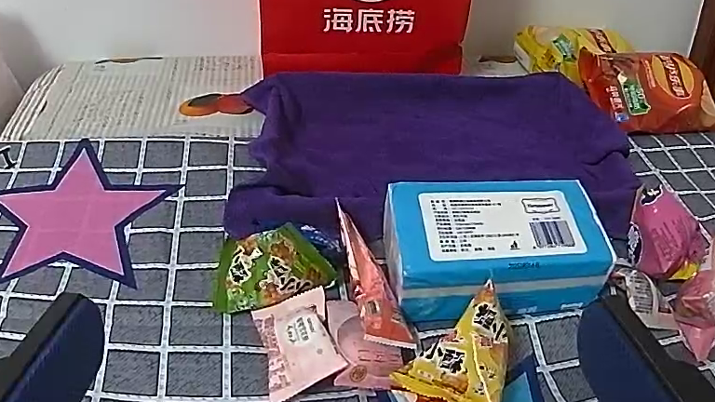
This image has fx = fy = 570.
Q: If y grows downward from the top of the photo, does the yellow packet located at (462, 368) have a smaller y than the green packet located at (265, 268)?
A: No.
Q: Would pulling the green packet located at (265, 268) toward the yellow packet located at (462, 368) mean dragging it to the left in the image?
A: No.
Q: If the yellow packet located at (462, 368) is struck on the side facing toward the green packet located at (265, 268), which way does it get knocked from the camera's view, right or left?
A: Right.
